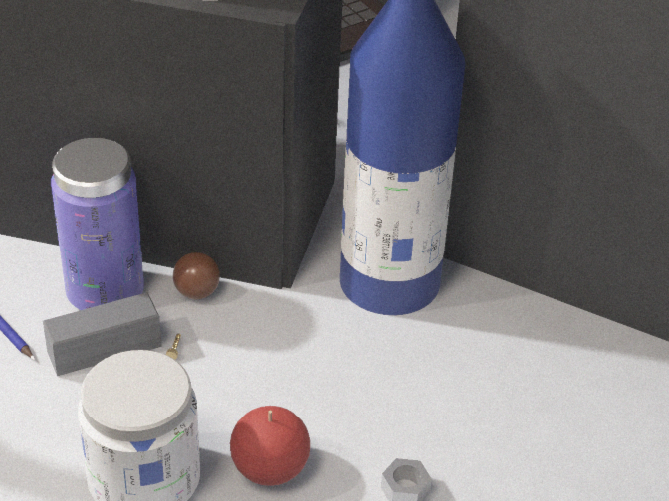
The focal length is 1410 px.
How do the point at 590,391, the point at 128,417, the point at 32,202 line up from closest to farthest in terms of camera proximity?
the point at 128,417
the point at 590,391
the point at 32,202

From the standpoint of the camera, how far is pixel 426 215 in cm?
113.3

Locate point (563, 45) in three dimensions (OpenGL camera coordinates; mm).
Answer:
(174, 155, -1063)

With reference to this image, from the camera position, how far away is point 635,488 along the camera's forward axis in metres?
1.068

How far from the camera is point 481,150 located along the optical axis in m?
1.163

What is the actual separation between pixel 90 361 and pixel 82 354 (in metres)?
0.012

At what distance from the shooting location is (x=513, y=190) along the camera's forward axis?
1.172 meters

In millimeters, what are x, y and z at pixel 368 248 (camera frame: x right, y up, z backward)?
(28, 2, -1157)

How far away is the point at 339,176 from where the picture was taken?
1.339 metres

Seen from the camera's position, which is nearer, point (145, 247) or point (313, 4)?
point (313, 4)

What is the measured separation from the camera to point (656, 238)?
1.129m

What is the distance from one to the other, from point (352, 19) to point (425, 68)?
1.621 feet

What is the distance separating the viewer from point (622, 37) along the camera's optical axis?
1034 mm

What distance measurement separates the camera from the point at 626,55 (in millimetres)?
1042

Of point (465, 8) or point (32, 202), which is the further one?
point (32, 202)

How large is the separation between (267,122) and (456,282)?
24.3 centimetres

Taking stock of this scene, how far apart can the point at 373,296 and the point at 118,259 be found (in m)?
0.215
